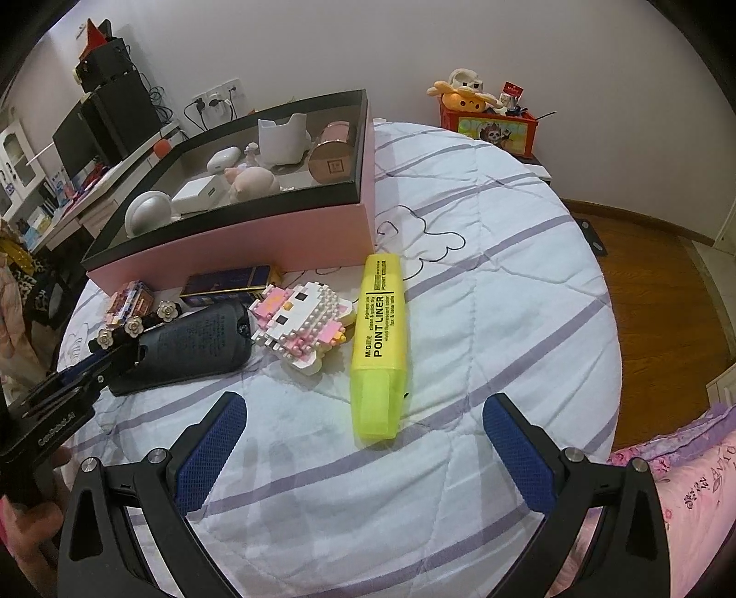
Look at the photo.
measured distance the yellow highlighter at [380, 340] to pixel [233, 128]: 34.9 cm
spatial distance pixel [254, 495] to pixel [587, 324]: 20.2 cm
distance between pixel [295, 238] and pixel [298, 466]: 12.4 cm
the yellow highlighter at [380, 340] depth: 13.3 cm
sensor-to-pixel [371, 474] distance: 11.0 cm
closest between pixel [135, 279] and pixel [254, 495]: Pixel [254, 495]
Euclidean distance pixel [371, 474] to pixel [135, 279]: 24.2 cm
